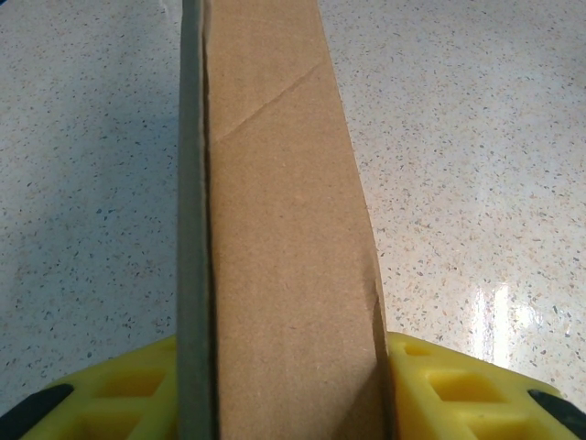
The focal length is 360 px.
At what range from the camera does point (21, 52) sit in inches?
14.66

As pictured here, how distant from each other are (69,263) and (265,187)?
233 millimetres

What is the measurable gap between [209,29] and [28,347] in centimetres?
23.7

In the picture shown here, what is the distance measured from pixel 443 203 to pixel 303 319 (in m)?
0.245

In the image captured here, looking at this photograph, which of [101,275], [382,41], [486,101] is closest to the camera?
[101,275]

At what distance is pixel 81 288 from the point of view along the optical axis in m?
0.253

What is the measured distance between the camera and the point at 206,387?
2.73 inches

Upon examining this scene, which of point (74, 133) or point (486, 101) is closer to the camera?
point (74, 133)

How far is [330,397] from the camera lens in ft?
0.244

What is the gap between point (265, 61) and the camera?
0.120m

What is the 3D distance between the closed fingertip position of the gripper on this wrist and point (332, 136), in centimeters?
6.3

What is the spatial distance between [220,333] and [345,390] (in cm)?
2.9

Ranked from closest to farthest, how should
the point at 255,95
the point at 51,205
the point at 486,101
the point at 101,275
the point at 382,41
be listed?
the point at 255,95
the point at 101,275
the point at 51,205
the point at 486,101
the point at 382,41

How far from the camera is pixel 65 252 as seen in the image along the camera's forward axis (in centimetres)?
26.6

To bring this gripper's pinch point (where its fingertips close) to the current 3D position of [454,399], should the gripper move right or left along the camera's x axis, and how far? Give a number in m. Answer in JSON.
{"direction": "right", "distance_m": 0.031}

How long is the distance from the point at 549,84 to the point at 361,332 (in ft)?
1.326

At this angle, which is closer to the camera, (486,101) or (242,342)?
(242,342)

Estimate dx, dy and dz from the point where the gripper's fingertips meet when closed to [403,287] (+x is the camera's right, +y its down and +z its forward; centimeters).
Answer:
(7.8, 1.5, 16.4)

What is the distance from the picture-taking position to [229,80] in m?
0.111

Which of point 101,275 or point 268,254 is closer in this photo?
point 268,254

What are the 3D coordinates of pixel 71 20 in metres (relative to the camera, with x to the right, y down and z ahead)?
(-0.250, -0.225, 0.399)

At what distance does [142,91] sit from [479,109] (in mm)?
329

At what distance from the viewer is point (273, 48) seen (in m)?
0.124

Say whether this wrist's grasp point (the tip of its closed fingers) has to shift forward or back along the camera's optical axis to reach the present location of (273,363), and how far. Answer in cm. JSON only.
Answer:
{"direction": "back", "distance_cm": 1.8}

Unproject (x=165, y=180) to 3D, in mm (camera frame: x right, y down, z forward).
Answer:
(-107, -33, 298)

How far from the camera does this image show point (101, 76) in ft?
1.172

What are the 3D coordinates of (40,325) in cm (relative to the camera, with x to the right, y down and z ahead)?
(-17.2, 7.2, 24.0)
